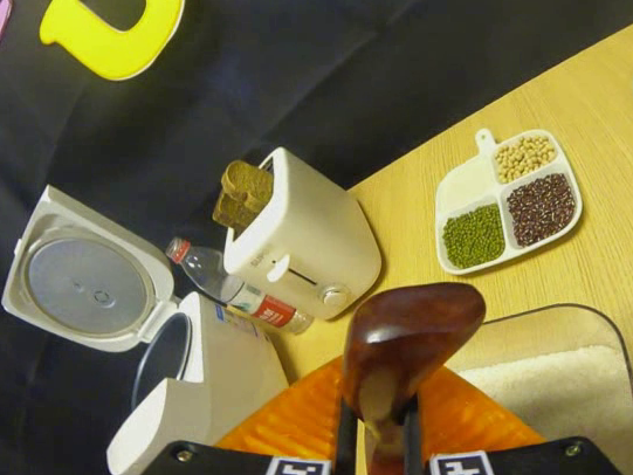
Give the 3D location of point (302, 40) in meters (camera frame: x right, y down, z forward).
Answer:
(-0.032, -0.336, 0.502)

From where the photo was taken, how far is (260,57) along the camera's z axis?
531 millimetres

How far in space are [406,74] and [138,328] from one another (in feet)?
1.962

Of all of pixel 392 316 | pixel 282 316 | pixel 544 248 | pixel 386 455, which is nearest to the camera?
pixel 392 316

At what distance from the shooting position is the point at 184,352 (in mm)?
381

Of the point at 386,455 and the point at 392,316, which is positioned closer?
the point at 392,316

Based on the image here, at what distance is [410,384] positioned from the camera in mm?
91

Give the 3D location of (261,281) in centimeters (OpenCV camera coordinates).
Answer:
(-6.2, 5.6, 41.5)

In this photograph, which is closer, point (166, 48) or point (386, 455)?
point (386, 455)

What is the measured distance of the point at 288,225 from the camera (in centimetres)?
38.2

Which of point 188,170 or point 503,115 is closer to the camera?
point 503,115

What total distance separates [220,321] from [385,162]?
419mm

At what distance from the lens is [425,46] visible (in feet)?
1.570

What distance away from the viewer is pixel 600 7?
341mm

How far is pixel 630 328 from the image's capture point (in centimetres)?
20.2

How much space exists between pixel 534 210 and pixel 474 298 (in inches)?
11.80

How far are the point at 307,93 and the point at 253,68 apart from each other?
10.1 cm

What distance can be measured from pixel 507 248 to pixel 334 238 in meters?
0.181

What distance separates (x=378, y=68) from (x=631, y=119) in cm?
38.0

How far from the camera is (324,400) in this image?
11.1cm

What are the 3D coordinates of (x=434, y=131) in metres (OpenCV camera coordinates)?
(0.197, -0.202, 0.590)

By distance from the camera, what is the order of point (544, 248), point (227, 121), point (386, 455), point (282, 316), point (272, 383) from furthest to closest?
point (227, 121) > point (282, 316) > point (272, 383) > point (544, 248) > point (386, 455)

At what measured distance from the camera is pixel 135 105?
614mm
